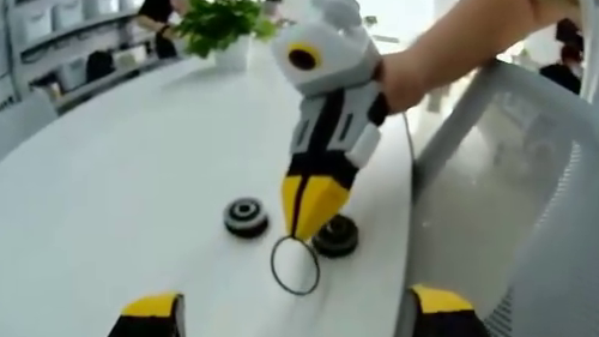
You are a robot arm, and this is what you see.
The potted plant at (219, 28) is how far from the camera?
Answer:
717 mm
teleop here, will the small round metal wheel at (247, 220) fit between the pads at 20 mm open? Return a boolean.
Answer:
false
